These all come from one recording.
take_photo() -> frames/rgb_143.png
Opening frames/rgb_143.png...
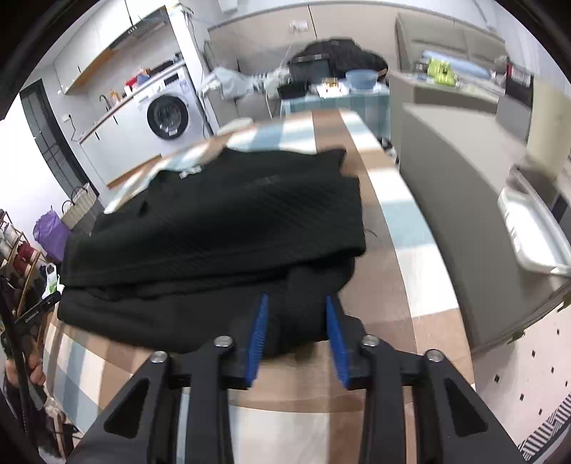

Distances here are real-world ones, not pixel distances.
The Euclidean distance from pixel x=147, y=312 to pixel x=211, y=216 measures 12.3 centimetres.
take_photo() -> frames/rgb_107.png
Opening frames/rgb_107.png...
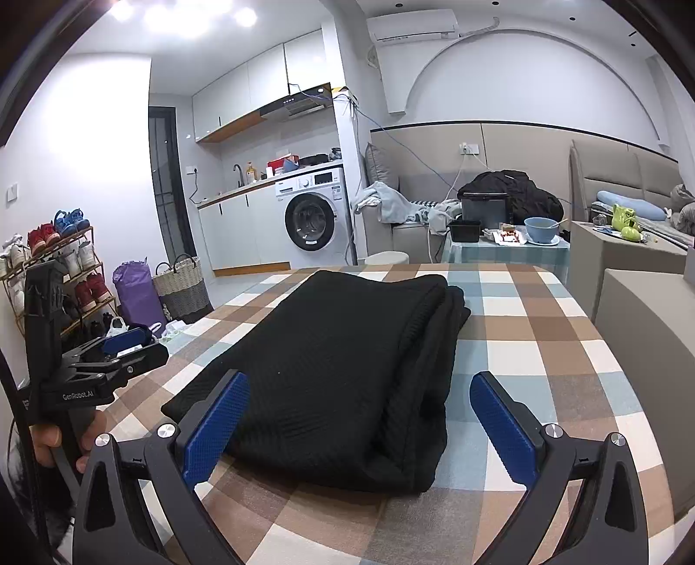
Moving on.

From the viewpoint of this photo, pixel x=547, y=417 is 17.4 centimetres away.
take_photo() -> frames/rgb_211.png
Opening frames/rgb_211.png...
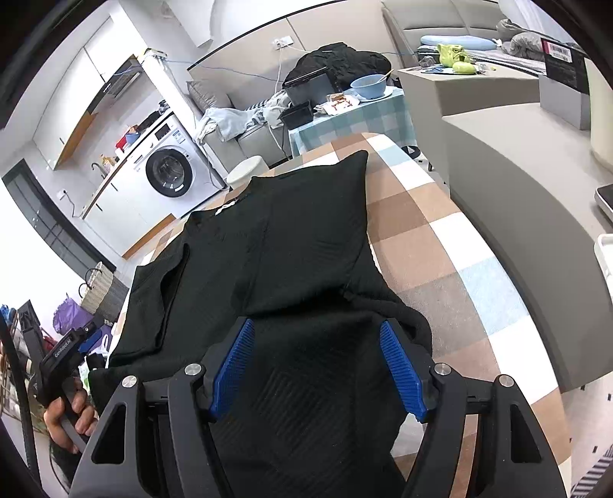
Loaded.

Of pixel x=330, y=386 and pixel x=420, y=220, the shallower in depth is pixel x=330, y=386.
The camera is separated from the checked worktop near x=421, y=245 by 21.7 centimetres.
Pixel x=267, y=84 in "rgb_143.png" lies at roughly 129.2 centimetres from the camera.
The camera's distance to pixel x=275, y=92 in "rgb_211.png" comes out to 172.3 centimetres.
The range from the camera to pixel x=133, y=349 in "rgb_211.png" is 29.0 centimetres.
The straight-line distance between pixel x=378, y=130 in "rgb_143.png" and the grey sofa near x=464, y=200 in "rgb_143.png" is 104.1 centimetres.
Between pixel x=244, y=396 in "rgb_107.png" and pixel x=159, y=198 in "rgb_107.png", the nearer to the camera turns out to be pixel x=244, y=396 in "rgb_107.png".
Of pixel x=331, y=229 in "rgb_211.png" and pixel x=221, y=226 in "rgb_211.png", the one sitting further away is pixel x=221, y=226 in "rgb_211.png".
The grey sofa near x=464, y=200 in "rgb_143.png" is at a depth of 19.8 centimetres.
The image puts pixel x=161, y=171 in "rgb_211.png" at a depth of 167.8 centimetres.
